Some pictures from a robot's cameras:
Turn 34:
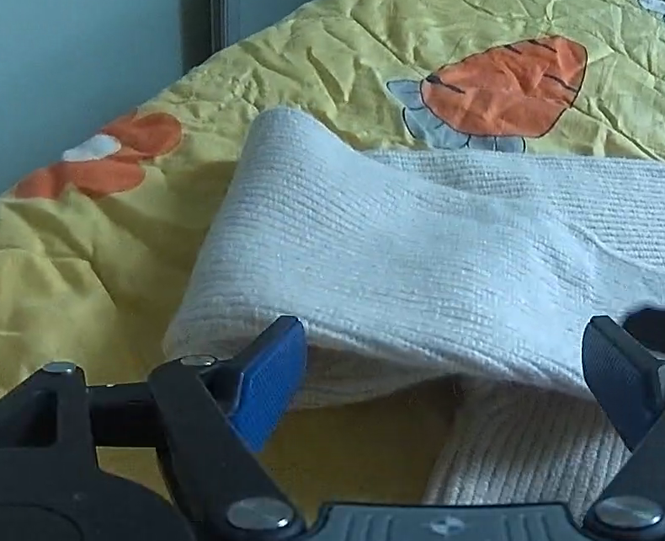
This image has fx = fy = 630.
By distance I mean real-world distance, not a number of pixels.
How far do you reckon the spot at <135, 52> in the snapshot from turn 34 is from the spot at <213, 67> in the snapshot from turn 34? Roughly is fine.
48 centimeters
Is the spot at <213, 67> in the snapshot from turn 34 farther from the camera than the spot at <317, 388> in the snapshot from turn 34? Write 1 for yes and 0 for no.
1
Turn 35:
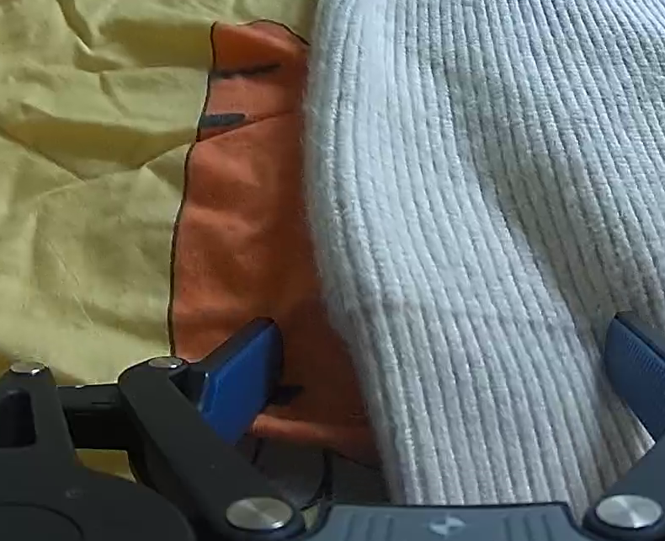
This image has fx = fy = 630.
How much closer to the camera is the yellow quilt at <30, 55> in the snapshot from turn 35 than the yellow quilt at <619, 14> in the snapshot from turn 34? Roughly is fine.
31 centimeters
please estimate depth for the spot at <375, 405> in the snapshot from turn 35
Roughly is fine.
14 centimeters
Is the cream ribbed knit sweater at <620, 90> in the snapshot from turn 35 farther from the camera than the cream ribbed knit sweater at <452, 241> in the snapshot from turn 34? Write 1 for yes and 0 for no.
0
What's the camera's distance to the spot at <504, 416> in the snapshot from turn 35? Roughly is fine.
14 centimeters
